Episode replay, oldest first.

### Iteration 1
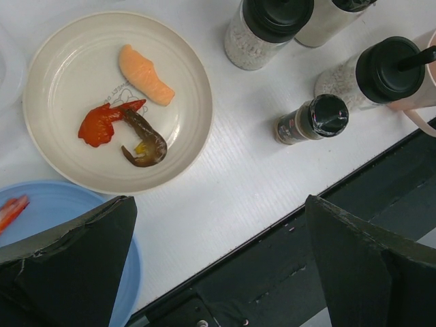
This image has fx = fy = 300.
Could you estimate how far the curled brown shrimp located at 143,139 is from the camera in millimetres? 336
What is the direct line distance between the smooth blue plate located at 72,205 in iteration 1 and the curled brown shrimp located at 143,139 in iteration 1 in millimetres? 106
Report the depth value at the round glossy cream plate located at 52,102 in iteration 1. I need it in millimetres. 324

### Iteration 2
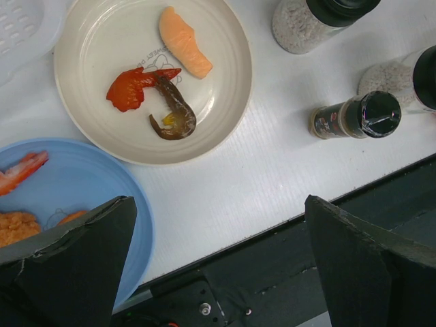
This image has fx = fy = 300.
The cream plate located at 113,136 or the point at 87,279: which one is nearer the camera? point at 87,279
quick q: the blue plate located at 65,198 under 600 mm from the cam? Yes
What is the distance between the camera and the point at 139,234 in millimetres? 326

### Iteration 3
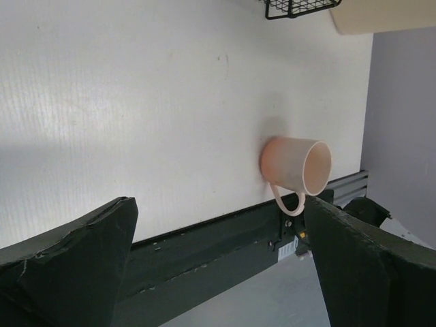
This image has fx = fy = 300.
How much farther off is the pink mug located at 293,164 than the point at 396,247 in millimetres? 369

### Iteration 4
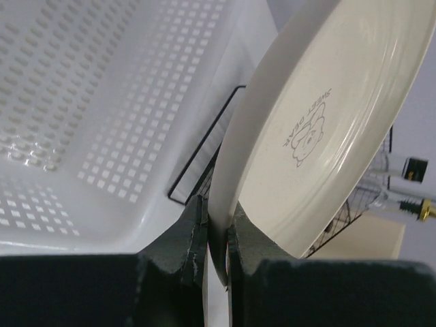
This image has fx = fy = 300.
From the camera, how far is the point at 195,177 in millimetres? 466
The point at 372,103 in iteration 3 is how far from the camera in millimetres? 802
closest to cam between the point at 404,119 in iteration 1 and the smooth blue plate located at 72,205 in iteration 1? smooth blue plate located at 72,205 in iteration 1
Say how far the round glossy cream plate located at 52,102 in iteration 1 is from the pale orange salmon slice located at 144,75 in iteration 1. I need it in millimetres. 104
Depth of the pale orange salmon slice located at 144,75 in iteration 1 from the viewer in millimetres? 333
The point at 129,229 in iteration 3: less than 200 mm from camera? Yes
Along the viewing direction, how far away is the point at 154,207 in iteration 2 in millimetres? 337
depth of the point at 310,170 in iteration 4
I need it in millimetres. 204
